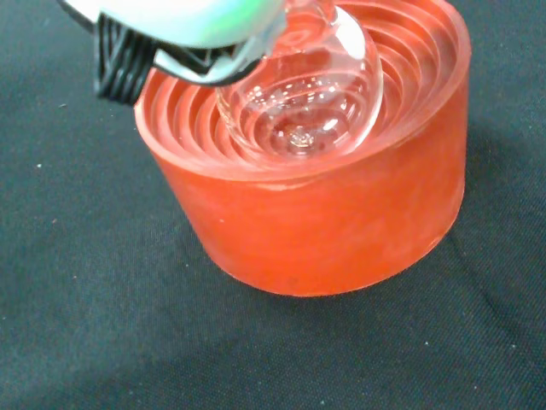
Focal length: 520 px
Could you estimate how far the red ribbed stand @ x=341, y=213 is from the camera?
128 millimetres
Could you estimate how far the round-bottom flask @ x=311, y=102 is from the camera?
148 millimetres
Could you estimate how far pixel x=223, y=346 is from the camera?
151 millimetres
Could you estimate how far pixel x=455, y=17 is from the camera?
144 millimetres
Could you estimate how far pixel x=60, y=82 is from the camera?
287 millimetres
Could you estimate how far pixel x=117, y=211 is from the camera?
203 millimetres
